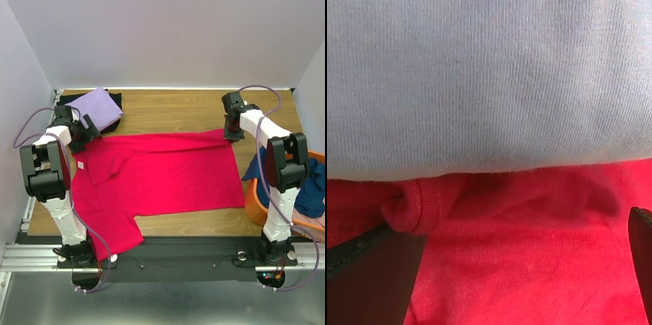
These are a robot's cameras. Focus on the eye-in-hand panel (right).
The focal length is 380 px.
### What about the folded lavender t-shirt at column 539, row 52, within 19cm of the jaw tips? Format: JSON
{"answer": true}

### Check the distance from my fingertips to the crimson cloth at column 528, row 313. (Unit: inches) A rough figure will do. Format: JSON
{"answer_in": 3}

